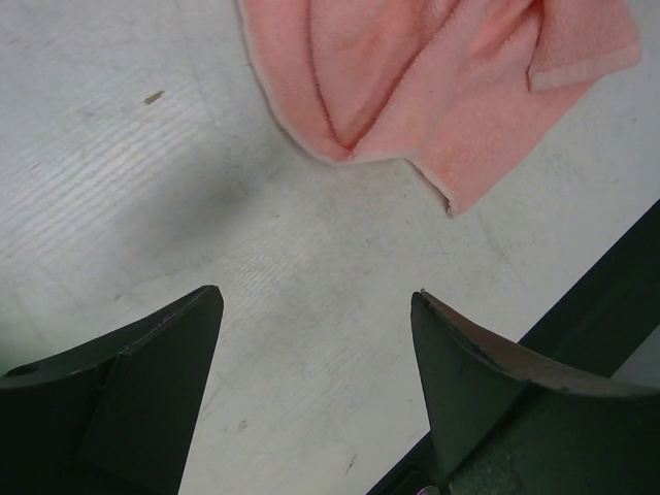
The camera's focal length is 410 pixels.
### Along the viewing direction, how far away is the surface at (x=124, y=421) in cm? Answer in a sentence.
That's 8.2 cm.

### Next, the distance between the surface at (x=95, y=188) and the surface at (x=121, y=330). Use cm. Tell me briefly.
Roughly 16.9 cm.

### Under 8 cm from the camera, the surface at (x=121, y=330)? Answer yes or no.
No

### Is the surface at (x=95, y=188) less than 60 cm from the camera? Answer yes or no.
Yes

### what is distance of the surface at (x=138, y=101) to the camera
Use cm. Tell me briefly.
About 23.4 cm from the camera.

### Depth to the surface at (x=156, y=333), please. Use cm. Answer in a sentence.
Its depth is about 9.7 cm.

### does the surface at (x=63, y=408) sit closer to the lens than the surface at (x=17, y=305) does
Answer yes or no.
Yes

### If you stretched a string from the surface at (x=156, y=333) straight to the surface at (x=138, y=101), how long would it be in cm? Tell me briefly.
Around 18.7 cm.

